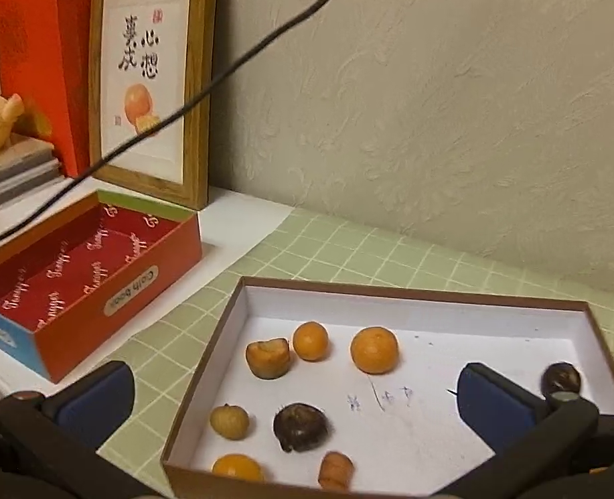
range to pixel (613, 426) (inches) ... 3.2
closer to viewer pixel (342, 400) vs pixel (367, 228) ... pixel (342, 400)
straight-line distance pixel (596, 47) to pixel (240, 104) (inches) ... 18.0
